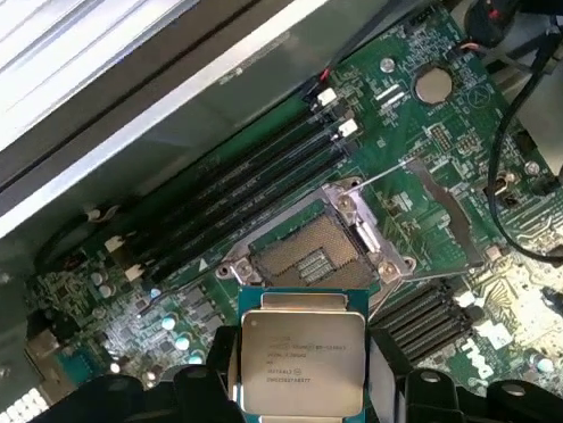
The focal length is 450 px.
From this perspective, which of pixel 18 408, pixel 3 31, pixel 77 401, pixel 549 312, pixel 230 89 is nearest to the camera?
pixel 77 401

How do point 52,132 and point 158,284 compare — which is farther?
point 158,284

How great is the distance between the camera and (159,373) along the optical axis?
0.279 meters

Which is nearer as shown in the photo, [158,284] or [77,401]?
[77,401]

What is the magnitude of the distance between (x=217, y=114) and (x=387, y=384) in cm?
13.7

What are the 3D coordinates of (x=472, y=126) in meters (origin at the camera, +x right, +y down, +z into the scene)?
(0.111, -0.049, 0.261)

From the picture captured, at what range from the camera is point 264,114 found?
266 mm

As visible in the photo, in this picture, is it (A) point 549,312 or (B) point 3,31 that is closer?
(A) point 549,312

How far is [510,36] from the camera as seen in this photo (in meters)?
0.275

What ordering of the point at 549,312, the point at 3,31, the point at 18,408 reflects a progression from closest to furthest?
the point at 18,408 → the point at 549,312 → the point at 3,31

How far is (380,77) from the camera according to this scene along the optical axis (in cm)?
26.2

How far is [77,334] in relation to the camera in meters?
0.285

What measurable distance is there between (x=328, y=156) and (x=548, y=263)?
5.44 inches

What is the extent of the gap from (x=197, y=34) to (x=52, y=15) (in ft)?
0.774

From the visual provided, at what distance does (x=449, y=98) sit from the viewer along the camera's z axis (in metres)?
0.260

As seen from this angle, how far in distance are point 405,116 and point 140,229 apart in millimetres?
173

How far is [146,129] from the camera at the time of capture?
117 mm

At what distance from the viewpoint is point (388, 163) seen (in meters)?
0.266

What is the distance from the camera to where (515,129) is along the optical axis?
0.261 metres

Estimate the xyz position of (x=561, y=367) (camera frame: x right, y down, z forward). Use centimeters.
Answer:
(16.8, 9.4, 27.0)

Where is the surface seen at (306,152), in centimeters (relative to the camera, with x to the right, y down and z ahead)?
(1.4, -3.4, 26.2)

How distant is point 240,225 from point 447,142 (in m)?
0.131

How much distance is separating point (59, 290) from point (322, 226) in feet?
0.568
